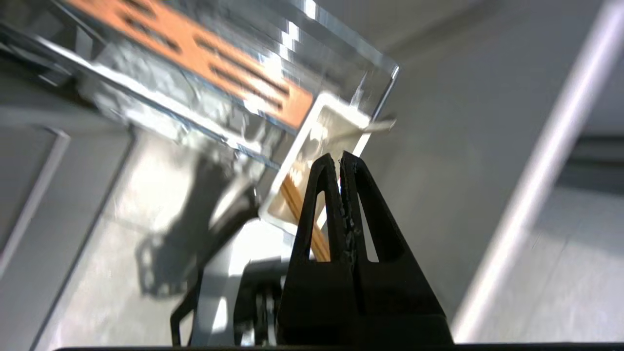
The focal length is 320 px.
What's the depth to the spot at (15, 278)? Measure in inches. 19.7
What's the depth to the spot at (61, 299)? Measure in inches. 34.4
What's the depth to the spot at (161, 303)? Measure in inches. 37.5
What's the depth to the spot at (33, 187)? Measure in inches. 16.9
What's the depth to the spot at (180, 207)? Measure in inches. 36.1
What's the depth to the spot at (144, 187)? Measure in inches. 34.7
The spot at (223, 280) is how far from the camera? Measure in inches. 28.2
